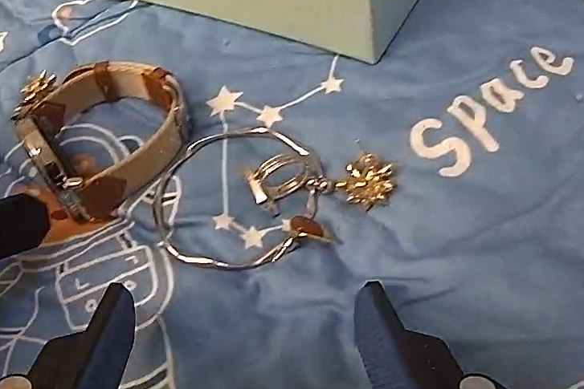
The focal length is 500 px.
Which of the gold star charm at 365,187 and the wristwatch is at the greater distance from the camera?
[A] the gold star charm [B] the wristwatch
B
